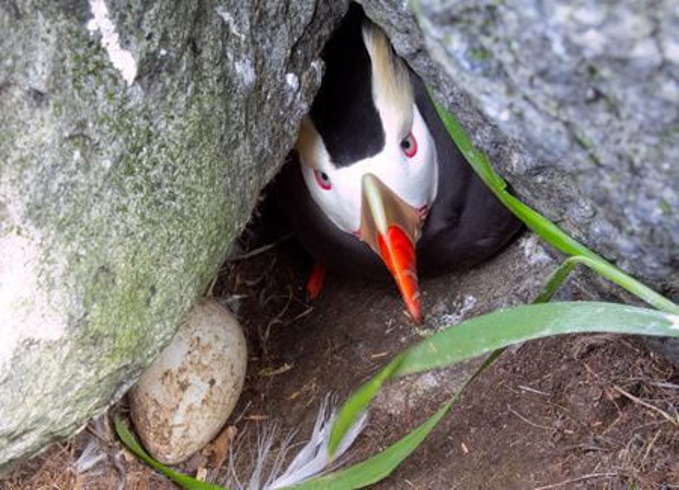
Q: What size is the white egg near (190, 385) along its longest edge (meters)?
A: Approx. 0.070 meters.
